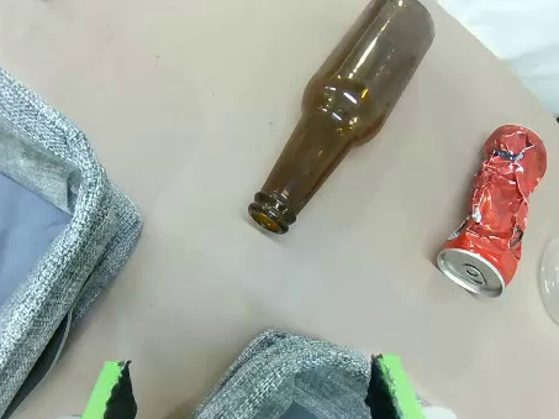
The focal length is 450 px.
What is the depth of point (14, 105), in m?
0.161
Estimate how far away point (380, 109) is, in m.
0.262
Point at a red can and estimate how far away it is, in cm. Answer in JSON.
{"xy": [492, 208], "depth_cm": 27.4}
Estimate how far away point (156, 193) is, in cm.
27.2
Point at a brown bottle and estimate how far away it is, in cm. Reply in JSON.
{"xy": [341, 106], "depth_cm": 25.3}
